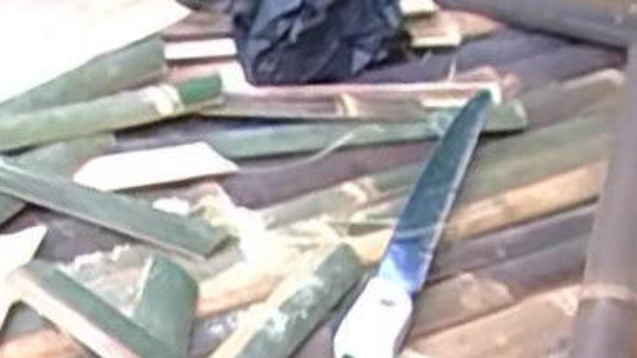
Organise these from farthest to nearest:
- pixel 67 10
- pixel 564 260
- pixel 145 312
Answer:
pixel 67 10, pixel 564 260, pixel 145 312

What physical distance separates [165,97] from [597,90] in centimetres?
39.8

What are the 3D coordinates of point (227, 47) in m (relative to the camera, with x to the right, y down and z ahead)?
(-0.084, -0.121, 1.056)

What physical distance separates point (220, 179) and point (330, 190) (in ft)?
0.291

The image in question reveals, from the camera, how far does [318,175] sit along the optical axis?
944 millimetres

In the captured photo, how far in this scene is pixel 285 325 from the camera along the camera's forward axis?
2.591 ft

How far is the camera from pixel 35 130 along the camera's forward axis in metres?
0.915

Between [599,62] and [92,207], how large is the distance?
509mm

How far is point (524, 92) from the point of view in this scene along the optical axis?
1050mm

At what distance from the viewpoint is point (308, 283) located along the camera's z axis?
0.831 m

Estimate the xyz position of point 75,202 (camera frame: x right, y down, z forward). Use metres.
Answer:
(-0.184, 0.018, 0.864)

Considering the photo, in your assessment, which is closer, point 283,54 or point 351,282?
point 351,282

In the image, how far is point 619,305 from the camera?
83.6 centimetres

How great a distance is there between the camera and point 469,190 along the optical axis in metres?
0.920

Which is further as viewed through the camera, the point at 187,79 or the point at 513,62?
the point at 513,62

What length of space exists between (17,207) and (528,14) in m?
0.532

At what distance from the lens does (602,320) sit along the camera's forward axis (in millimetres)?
828

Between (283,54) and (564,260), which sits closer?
(564,260)

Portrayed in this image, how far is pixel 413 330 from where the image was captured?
81.0 centimetres

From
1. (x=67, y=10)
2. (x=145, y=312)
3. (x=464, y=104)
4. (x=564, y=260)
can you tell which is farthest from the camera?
(x=67, y=10)

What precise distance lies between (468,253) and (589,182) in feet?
0.466

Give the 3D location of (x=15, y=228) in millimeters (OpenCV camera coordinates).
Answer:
(-227, 38, 855)

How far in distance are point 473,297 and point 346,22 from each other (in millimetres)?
298
